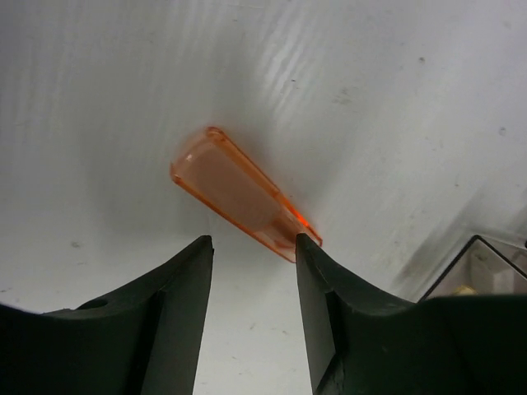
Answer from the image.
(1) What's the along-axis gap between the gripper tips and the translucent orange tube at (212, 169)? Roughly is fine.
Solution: 0.01 m.
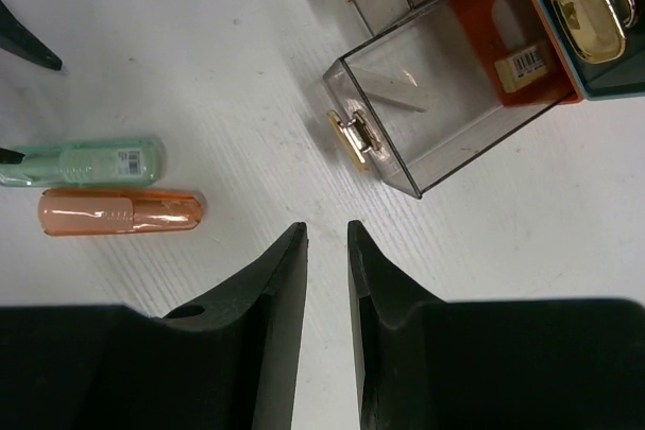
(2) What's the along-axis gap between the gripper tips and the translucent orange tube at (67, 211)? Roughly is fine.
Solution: 0.05 m.
